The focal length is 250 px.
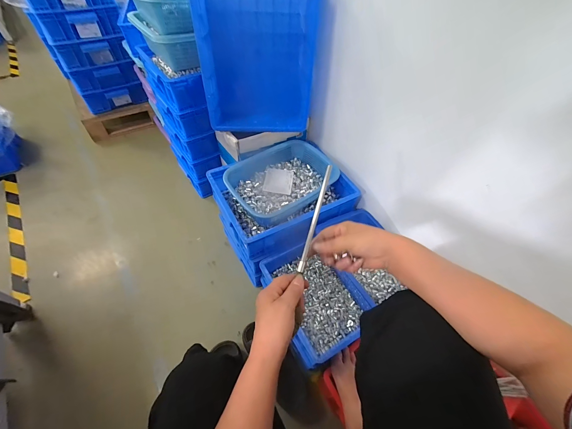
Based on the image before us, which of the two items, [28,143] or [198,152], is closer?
[198,152]

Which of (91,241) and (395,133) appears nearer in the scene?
(395,133)

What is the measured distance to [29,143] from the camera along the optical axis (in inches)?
52.08

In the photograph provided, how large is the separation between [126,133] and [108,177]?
280mm

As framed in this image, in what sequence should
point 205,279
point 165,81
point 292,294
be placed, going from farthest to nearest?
1. point 205,279
2. point 165,81
3. point 292,294

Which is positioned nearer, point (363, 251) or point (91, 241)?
point (363, 251)

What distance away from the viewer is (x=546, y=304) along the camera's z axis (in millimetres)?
515

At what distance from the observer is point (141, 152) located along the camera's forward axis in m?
1.401

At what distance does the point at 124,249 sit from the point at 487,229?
1.276m

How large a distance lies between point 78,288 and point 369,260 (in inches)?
40.26

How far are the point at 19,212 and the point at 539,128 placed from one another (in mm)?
1633

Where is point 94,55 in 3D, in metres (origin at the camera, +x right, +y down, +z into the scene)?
(-0.878, -0.728, 1.166)

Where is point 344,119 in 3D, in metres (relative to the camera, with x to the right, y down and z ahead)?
(0.186, -0.300, 0.803)

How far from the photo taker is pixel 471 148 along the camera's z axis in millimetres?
540

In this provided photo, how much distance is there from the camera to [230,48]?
2.543ft

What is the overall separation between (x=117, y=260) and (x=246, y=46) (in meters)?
0.866

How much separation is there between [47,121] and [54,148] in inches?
13.90

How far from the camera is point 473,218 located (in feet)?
1.938

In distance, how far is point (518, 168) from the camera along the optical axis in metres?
0.464

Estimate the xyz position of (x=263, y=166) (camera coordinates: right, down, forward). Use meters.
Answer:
(-0.078, -0.169, 0.891)

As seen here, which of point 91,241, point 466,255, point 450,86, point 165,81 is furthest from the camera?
point 91,241

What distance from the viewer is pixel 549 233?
18.08 inches

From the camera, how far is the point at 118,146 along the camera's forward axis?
4.499 feet
